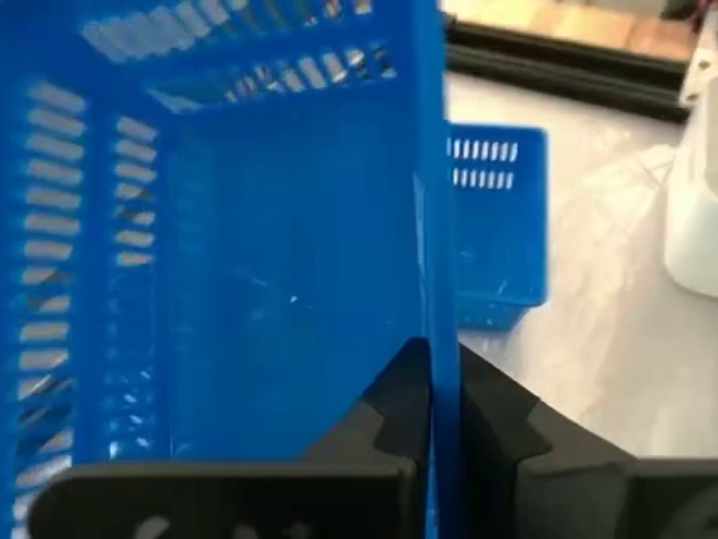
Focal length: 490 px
<question>the surface at x=112, y=192 vs the surface at x=554, y=204, which is further away</question>
<answer>The surface at x=554, y=204</answer>
<question>I want to know how far the surface at x=138, y=178 is from the camera.</question>
<answer>Approximately 0.178 metres</answer>
<question>Is the gap between the camera and the bright blue basket at pixel x=207, y=256 smaller than 0.3 metres? Return a boolean.</question>
<answer>True</answer>
